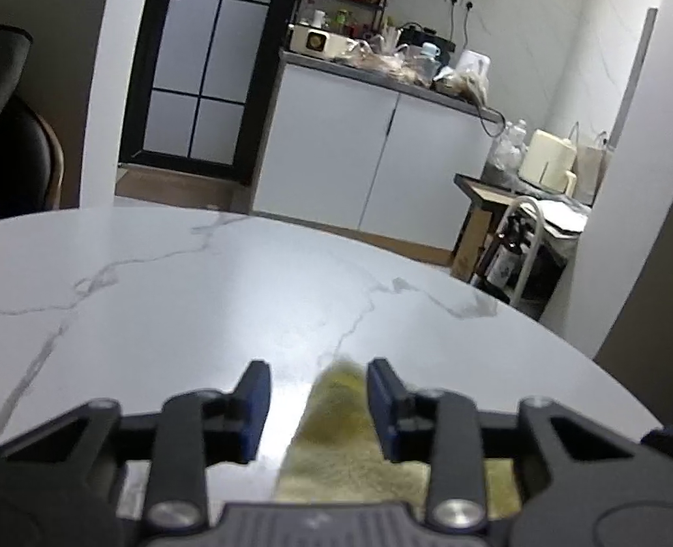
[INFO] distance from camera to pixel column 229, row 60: 7.3 feet.
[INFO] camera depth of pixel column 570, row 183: 6.5 feet.
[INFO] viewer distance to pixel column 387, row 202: 6.9 feet.
